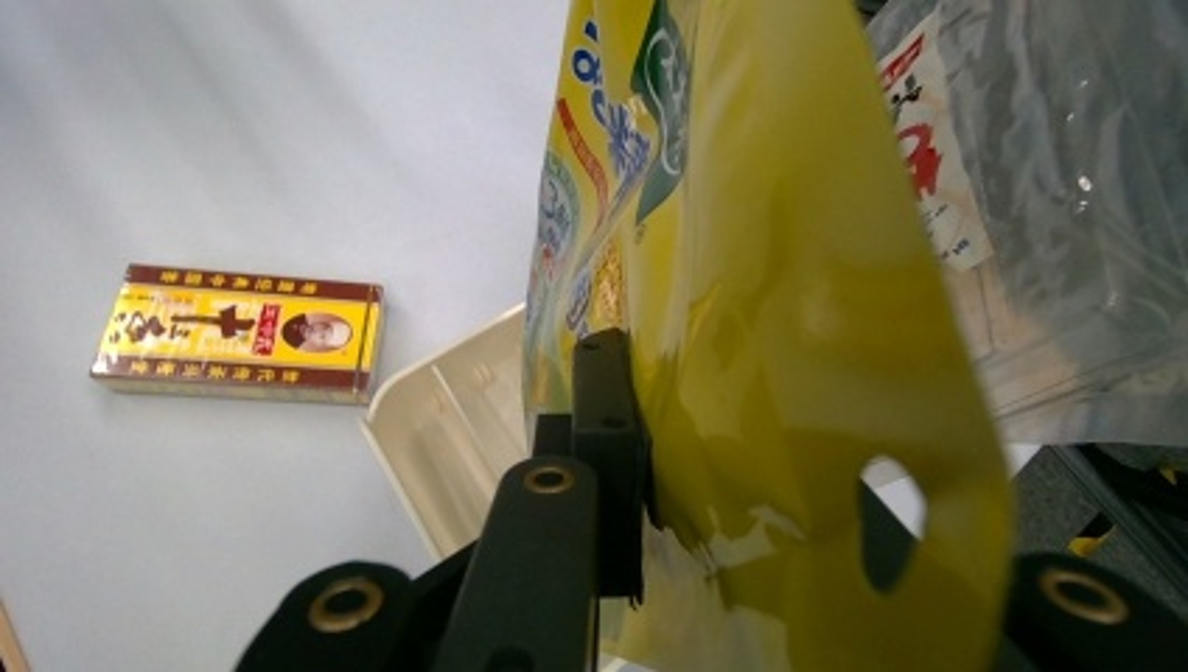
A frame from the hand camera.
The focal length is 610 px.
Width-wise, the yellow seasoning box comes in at 6.0 cm.
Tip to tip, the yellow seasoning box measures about 12.0 cm.
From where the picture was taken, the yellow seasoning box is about 29.1 cm away.
